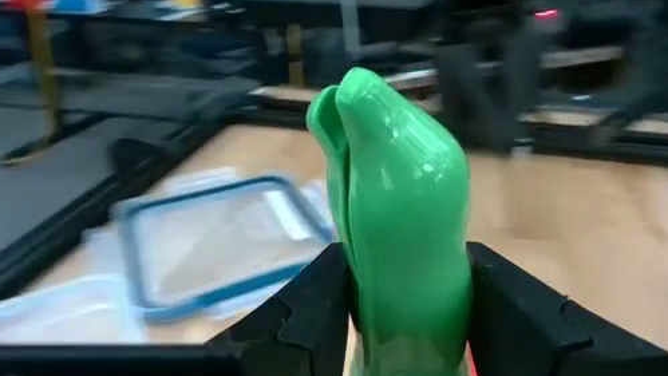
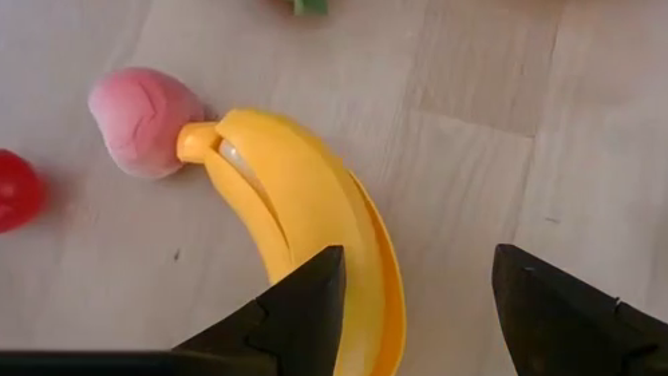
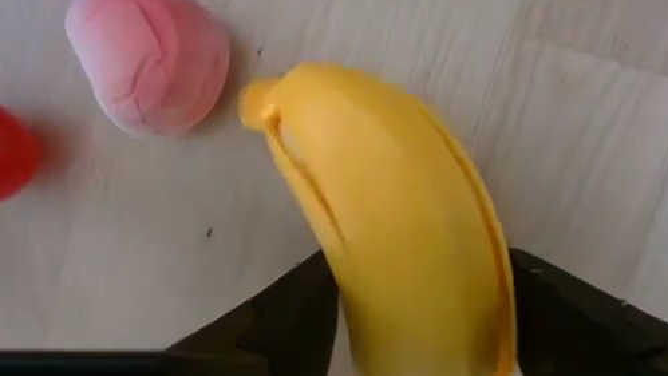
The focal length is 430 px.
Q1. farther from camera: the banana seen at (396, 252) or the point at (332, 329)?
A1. The point at (332, 329)

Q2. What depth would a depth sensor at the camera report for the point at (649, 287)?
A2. About 0.085m

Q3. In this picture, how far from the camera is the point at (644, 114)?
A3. About 0.082m

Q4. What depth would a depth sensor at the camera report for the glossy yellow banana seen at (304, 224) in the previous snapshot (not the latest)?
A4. About 0.112m

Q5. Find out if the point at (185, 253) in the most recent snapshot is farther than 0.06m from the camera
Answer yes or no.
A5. Yes

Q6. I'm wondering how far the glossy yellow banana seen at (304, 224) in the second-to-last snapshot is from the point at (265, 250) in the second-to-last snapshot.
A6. About 0.015m

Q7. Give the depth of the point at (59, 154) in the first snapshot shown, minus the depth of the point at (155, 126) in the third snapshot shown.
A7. 2.533m

